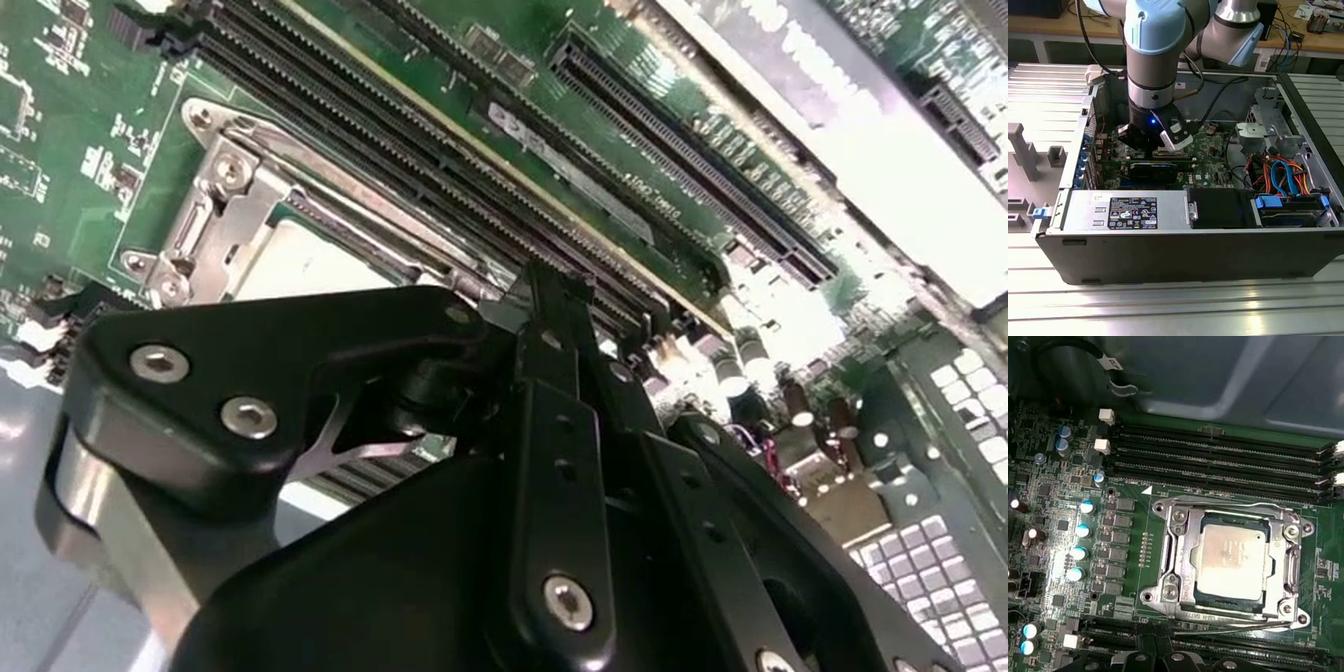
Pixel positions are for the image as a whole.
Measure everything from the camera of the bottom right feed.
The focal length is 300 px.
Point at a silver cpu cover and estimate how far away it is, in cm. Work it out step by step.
Location: (1178, 556)
Edges: (1162, 556), (1298, 570)
Size in the image = sqrt((1298 - 1162)^2 + (570 - 556)^2) = 137 px
True size: about 8.3 cm
Distance from the camera = focal length * true size / size in the image = 300 * 8.3 / 137 = 18.2 cm
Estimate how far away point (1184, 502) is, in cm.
18.7
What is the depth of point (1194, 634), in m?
0.176
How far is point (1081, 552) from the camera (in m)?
0.178
